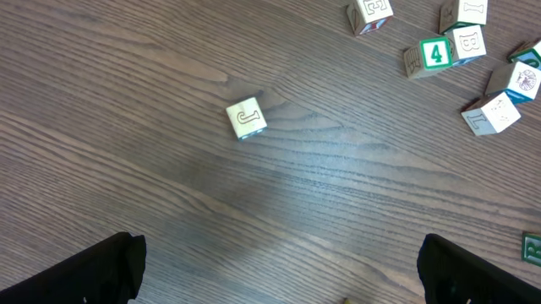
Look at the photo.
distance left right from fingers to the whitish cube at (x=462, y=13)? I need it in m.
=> right: 0.191 m
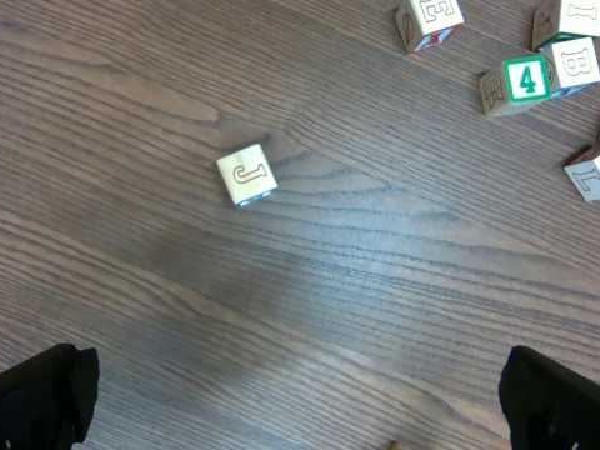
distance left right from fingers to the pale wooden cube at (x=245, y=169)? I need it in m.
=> left: 0.024 m
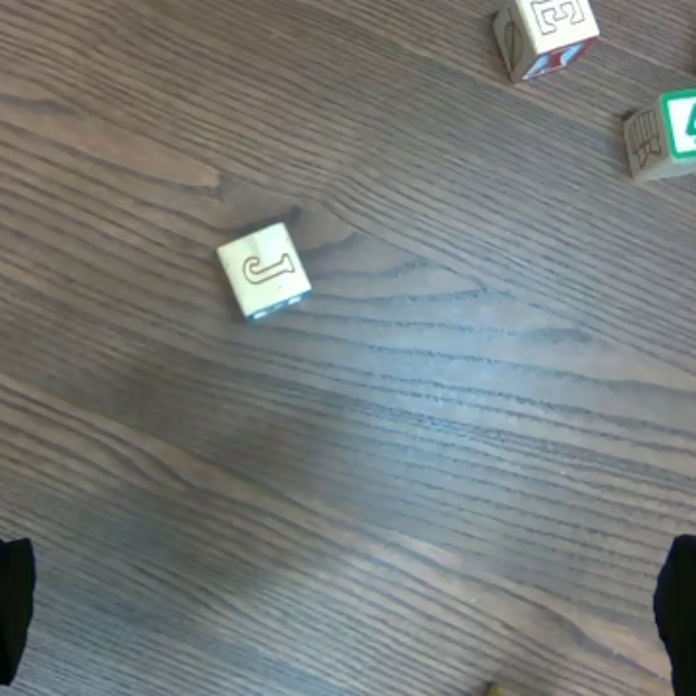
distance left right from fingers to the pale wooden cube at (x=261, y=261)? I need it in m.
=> left: 0.024 m
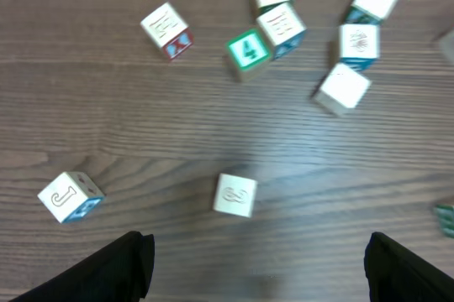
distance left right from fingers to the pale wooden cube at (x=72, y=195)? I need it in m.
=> left: 0.143 m
